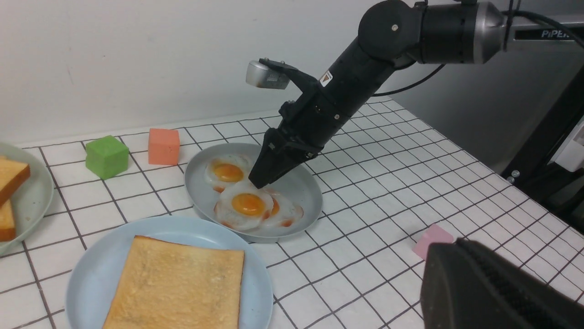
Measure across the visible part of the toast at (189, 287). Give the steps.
Physical size ~ 11.7 cm
Edge pixels: (118, 282), (240, 292)
Size in pixels = sqrt((240 - 118)**2 + (292 - 282)**2) = 122 px
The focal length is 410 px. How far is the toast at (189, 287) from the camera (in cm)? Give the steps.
Depth = focal length * physical size / size in pixels = 410 * 11.7 / 122 = 39.3 cm
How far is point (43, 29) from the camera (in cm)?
46.8
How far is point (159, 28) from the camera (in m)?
0.556
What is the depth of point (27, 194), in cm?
47.1
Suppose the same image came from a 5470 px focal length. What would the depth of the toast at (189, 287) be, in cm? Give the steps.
Depth = focal length * physical size / size in pixels = 5470 * 11.7 / 122 = 524.6 cm
